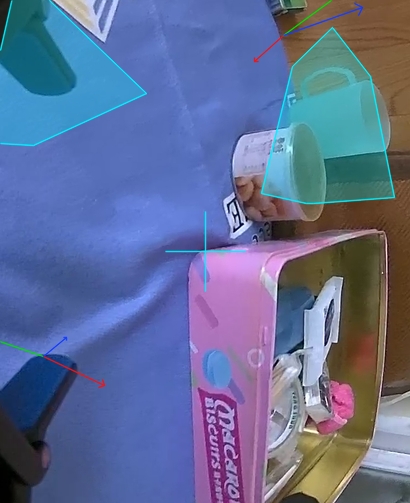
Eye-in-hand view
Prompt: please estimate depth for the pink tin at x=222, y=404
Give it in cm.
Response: 26.3

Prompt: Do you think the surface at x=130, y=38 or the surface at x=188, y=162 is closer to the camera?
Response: surface at x=130, y=38

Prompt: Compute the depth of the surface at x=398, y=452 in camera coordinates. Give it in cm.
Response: 59.2

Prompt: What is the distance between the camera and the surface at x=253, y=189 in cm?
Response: 31.6

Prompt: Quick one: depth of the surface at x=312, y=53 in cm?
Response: 45.8

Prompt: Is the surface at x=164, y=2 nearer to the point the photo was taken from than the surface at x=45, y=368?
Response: No.

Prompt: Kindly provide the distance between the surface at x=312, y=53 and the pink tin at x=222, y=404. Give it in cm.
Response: 41.8

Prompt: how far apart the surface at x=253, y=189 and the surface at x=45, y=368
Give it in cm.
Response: 23.3

